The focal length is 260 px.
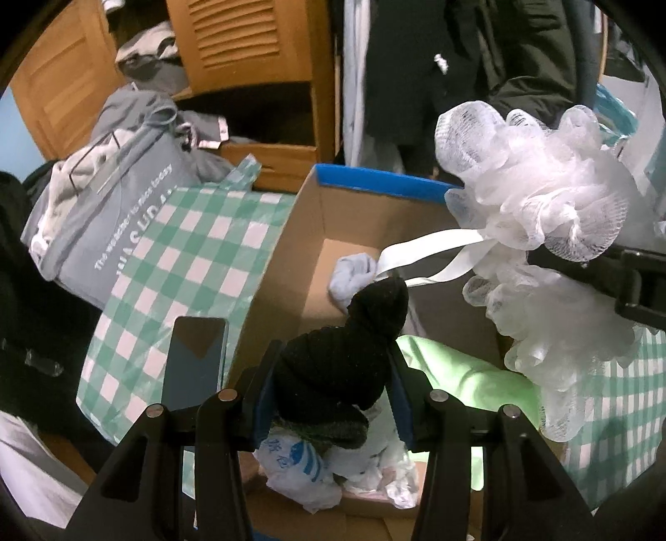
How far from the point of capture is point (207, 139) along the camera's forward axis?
0.671 metres

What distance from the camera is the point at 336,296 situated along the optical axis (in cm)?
22.5

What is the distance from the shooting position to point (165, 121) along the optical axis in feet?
1.020

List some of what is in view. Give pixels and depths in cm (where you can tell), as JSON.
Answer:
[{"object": "light green cloth", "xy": [458, 375], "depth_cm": 17.2}, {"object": "green-and-white checked bag", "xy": [187, 258], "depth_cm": 31.1}, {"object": "black sock", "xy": [337, 366], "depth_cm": 9.1}, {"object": "dark phone", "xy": [196, 358], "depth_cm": 24.5}, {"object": "open cardboard box", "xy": [312, 233], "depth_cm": 25.5}, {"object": "grey tote", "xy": [113, 208]}]

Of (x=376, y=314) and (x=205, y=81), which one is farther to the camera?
(x=205, y=81)

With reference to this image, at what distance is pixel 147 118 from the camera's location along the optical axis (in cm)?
28.5

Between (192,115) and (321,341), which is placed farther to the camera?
(192,115)

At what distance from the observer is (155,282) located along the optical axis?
0.958 feet

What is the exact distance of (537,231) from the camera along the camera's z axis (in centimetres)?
7.0

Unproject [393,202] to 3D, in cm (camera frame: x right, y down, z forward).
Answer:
(6.0, -7.6, 23.2)

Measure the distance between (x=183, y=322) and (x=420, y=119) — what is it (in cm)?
52.4

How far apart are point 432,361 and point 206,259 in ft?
0.956

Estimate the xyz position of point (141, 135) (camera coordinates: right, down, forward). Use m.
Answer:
(-0.316, -0.242, 0.282)

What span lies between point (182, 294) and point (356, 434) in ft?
0.956

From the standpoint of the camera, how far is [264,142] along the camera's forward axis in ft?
2.349

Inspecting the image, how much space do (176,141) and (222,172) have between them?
328mm

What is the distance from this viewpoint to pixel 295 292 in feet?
0.761

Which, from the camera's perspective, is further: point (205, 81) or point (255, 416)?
point (205, 81)
